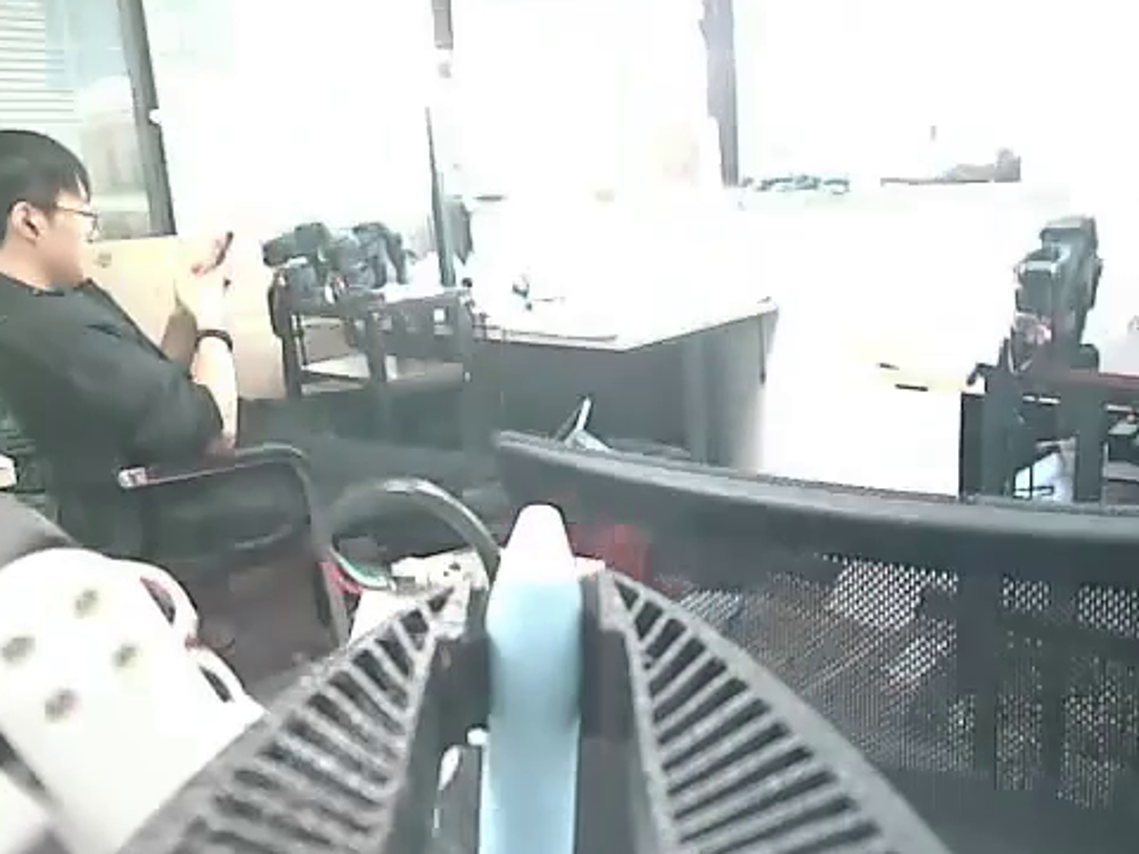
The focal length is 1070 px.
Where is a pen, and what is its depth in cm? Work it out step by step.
Position in the image: (535, 807)
Edges: (484, 752), (577, 755)
Apparent span = √((577 − 484)² + (755 − 752)²) = 93 px
Actual span ≈ 1.1 cm
Distance = focal length × actual span / apparent span = 1070 × 1.1 / 93 = 12.7 cm
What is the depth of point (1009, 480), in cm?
144.4
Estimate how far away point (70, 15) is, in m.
3.154
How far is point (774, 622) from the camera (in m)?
0.550
